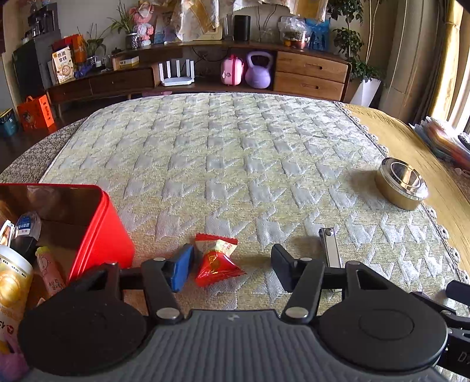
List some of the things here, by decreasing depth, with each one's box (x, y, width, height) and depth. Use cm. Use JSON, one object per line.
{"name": "white wifi router", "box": [159, 59, 35, 27], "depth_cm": 143.4}
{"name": "purple kettlebell", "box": [245, 51, 28, 38], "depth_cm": 130.6}
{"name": "pink toy suitcase", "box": [221, 55, 23, 31], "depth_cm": 128.7}
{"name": "orange paper bag", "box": [71, 34, 16, 29], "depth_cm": 127.5}
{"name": "black cylindrical speaker", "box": [233, 15, 18, 26], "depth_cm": 122.6}
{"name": "silver nail clipper", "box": [319, 227, 24, 65], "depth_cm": 17.0}
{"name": "red box", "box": [0, 184, 134, 99], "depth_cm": 16.5}
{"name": "red candy wrapper", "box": [195, 233, 50, 54], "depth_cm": 13.8}

